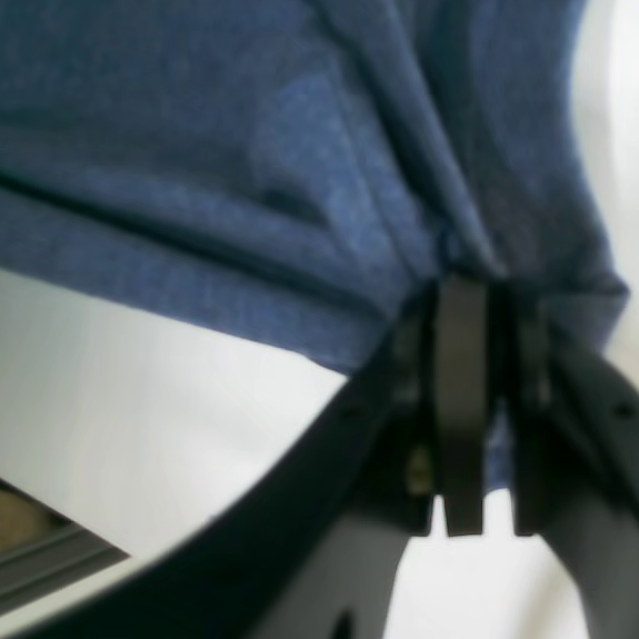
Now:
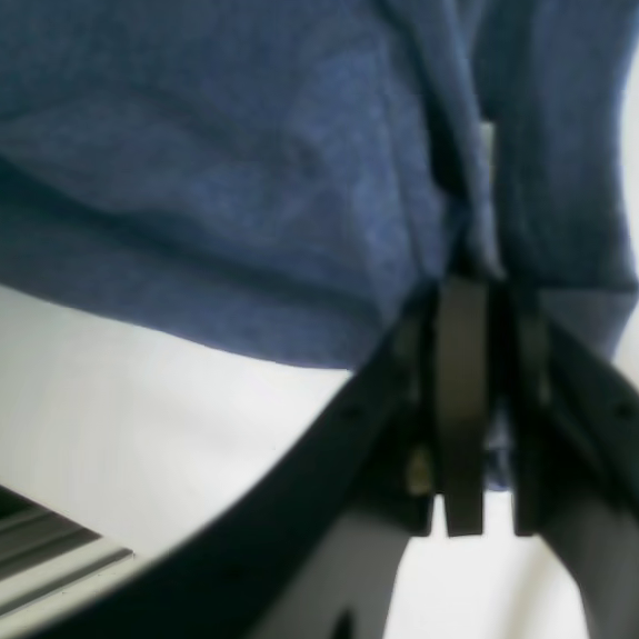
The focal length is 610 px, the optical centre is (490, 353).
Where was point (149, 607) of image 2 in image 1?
on the gripper
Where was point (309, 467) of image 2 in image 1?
on the gripper
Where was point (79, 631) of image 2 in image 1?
on the gripper
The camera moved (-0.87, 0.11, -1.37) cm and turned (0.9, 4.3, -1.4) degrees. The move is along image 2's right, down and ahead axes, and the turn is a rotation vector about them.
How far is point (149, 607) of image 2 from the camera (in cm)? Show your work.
Match in image 1: it moves with the camera, so can't triangulate
Estimated depth ~ 5.3 cm
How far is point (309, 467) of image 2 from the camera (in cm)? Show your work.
Match in image 1: it moves with the camera, so can't triangulate
Estimated depth ~ 7.3 cm
